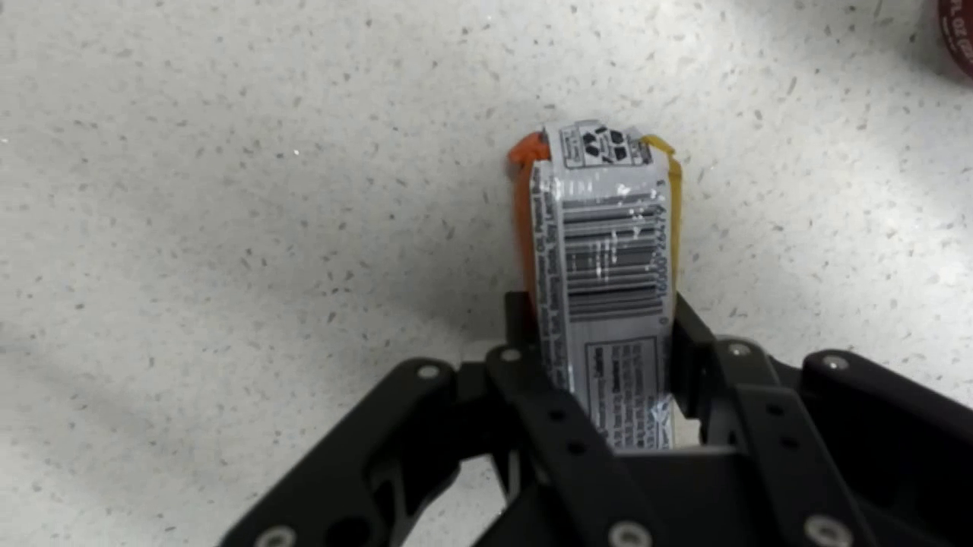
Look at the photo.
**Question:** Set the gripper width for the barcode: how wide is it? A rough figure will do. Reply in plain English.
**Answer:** Best guess: 1 in.

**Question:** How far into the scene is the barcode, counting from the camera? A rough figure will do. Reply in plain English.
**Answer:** It's roughly 6 in from the lens.

